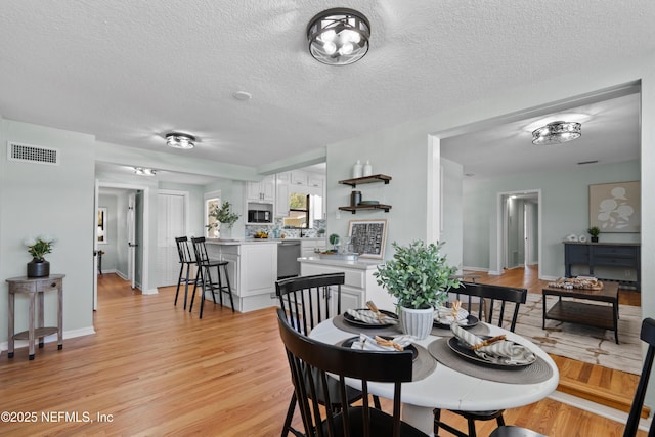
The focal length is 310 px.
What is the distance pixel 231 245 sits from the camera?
4465mm

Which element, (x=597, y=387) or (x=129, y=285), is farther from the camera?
(x=129, y=285)

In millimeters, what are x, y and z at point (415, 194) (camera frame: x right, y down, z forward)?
(928, -250, 3240)

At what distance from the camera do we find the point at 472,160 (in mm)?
5500

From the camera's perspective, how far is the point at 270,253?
4.75 meters

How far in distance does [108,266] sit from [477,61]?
32.7 feet

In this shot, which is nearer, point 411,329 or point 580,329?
point 411,329

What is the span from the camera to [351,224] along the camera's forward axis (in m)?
3.88

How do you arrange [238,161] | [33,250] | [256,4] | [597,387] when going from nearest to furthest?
[256,4]
[597,387]
[33,250]
[238,161]

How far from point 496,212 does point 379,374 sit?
8.08 meters

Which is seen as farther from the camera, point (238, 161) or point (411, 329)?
point (238, 161)

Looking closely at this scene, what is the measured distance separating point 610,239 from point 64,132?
9083mm

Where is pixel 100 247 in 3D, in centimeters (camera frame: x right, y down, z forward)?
(-630, 80, 849)

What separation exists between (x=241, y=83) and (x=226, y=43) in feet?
1.77

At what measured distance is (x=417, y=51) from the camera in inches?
78.1

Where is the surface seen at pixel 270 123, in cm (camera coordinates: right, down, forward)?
(-62, -104, 335)

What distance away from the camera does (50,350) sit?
3109 millimetres

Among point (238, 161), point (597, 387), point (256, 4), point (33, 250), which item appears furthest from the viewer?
point (238, 161)

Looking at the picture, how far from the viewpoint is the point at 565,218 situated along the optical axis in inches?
261

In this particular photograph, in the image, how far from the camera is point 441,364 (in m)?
1.08

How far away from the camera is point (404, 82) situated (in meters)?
2.41

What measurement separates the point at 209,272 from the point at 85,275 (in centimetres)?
157

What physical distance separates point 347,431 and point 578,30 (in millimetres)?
2369
